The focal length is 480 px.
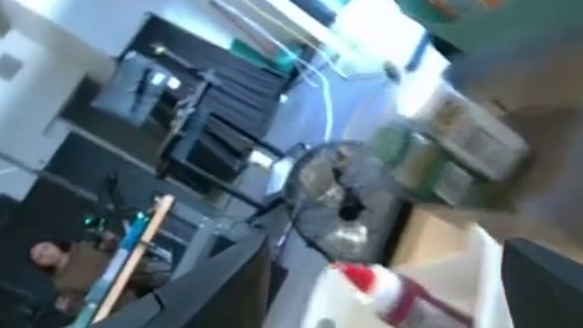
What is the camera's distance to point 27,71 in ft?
14.17

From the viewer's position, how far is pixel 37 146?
423.5 centimetres

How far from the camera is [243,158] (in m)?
4.10

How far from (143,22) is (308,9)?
1650 millimetres

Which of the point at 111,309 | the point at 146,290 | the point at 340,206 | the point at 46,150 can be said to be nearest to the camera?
the point at 340,206

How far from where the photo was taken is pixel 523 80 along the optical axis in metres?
0.39

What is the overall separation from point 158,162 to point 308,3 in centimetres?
258.6

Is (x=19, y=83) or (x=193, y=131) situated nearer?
(x=193, y=131)

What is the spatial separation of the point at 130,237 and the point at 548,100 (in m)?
2.81

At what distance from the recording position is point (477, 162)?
37.8 cm

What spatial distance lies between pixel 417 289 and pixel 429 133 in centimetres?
12.8

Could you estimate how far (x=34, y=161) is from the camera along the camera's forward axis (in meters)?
4.19

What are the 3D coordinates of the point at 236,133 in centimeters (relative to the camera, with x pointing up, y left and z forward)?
(25.0, 43.9, 396.1)

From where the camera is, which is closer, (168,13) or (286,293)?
(286,293)

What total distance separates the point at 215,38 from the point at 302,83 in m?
1.03

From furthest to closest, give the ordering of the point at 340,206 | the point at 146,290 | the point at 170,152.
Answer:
the point at 170,152 > the point at 146,290 > the point at 340,206

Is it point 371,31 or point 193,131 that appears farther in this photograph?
point 371,31

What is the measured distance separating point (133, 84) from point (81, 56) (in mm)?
1602

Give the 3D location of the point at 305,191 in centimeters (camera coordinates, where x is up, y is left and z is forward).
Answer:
(-11.0, -5.9, 186.6)

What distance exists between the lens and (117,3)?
470.8 cm

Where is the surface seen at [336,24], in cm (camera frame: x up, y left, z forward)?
(147.9, -48.5, 505.4)

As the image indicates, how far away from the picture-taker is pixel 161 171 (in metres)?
3.48

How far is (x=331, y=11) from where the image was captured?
16.393 feet
